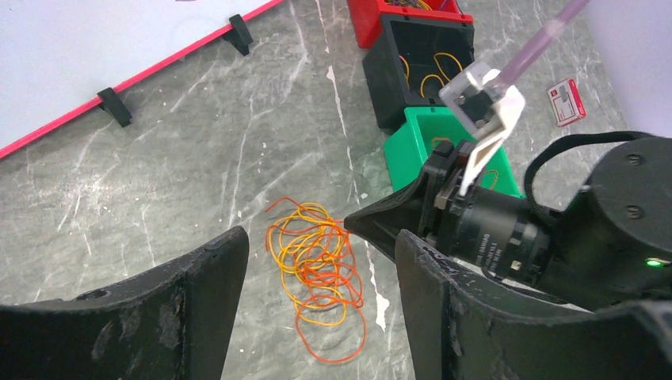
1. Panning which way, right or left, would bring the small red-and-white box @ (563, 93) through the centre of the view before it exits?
Right
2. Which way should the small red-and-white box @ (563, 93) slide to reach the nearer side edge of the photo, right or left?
Right
